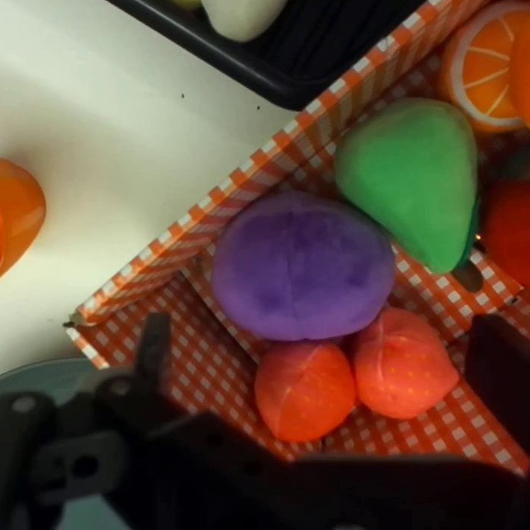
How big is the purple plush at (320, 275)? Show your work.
Physical size ≈ 8.2 cm
Endpoints: (217, 244), (386, 296)
Size in the image = √((386 - 217)² + (296 - 244)²) = 177 px
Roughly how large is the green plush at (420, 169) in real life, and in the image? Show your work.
Physical size ≈ 6.5 cm
Endpoints: (366, 121), (474, 218)
Size in the image = √((474 - 366)² + (218 - 121)²) = 145 px
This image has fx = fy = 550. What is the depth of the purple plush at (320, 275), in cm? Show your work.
Distance from the camera = focal length · physical size / size in the image = 550 · 8.2 / 177 = 25.5 cm
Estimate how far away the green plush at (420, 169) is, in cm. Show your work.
Distance from the camera = focal length · physical size / size in the image = 550 · 6.5 / 145 = 24.7 cm
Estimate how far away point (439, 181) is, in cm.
23.1
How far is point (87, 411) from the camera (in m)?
0.113
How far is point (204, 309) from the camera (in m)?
0.311
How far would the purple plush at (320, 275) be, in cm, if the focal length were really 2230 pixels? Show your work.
Distance from the camera = focal length · physical size / size in the image = 2230 · 8.2 / 177 = 103.3 cm
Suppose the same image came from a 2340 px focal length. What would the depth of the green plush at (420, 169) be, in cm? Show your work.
Distance from the camera = focal length · physical size / size in the image = 2340 · 6.5 / 145 = 104.9 cm
